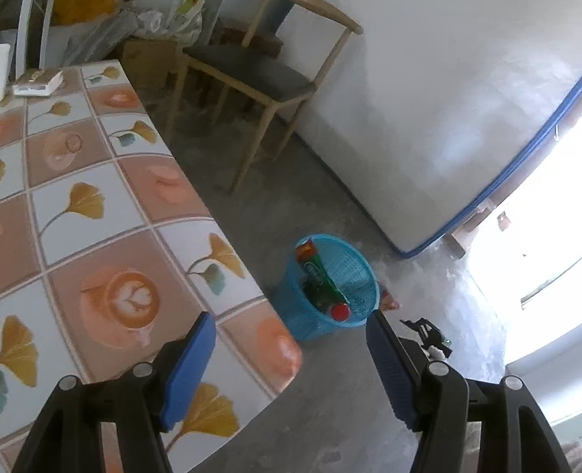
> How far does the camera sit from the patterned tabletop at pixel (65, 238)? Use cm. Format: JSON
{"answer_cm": 16.6}
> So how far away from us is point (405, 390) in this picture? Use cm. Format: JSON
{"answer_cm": 7.0}
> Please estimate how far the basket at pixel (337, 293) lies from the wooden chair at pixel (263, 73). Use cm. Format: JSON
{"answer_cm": 69.9}
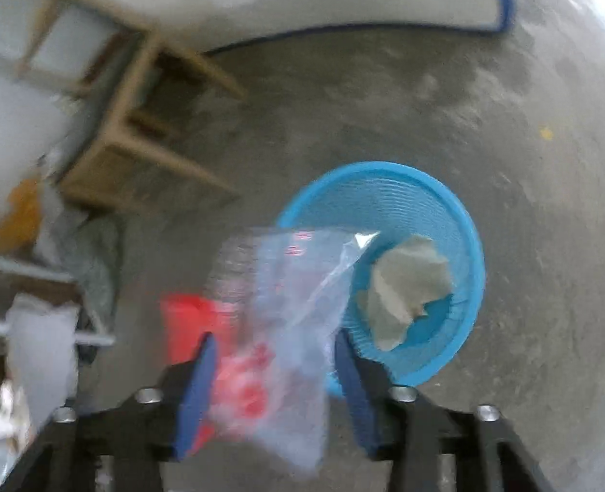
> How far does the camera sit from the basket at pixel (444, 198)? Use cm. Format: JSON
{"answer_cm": 26.5}
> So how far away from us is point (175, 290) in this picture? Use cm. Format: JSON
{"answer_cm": 81.1}
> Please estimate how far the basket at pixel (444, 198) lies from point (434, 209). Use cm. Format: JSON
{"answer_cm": 2.4}
